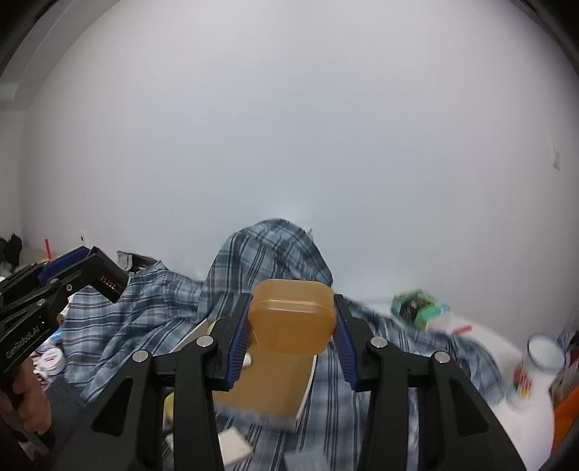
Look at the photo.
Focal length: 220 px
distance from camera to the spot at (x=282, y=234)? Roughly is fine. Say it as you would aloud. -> Four hundred thirty-four millimetres
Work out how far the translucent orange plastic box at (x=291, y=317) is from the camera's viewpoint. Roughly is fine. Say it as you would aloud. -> Ninety-seven millimetres
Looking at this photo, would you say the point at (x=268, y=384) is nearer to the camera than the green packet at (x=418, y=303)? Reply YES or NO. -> YES
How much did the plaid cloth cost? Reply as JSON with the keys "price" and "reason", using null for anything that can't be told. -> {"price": null, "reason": "The photo doesn't show what the cloth cost."}
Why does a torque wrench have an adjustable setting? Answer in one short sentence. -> It lets the user tighten a fastener to a chosen torque without over-tightening it.
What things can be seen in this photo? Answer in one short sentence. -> There is an orange container between black gripper fingers, a plaid cloth, a shallow open box, a green packet, a white cup and some black robotic hardware in front of a pale wall.
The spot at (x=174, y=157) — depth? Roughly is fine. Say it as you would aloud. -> Five hundred sixty millimetres
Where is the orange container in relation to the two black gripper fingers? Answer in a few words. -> Between the tips of the fingers.
